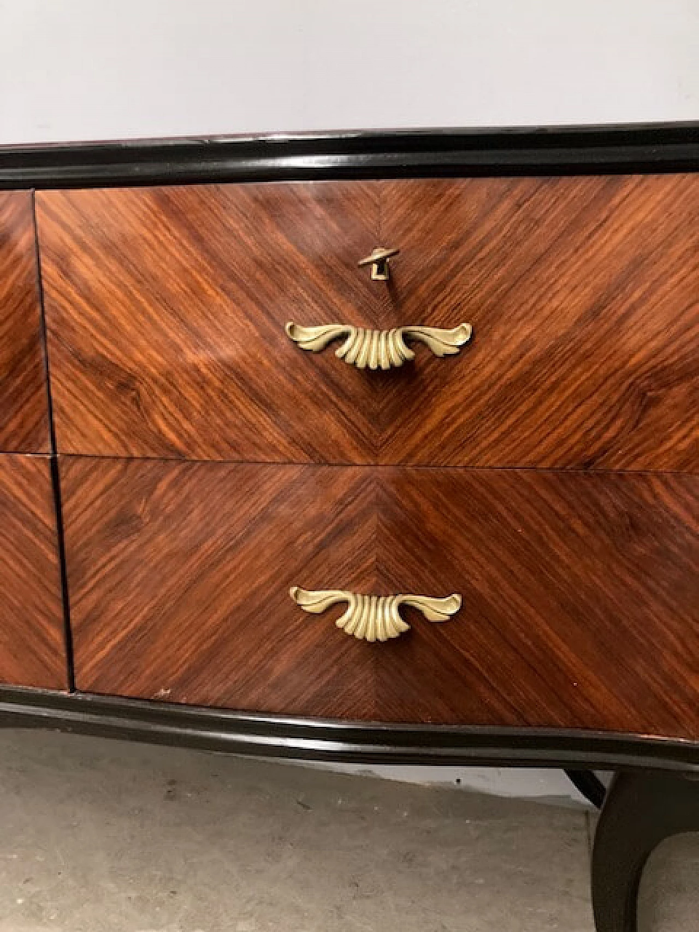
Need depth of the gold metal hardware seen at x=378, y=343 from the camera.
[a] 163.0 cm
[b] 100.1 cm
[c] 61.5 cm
[b]
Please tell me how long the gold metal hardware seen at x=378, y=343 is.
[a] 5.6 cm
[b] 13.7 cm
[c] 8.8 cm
[b]
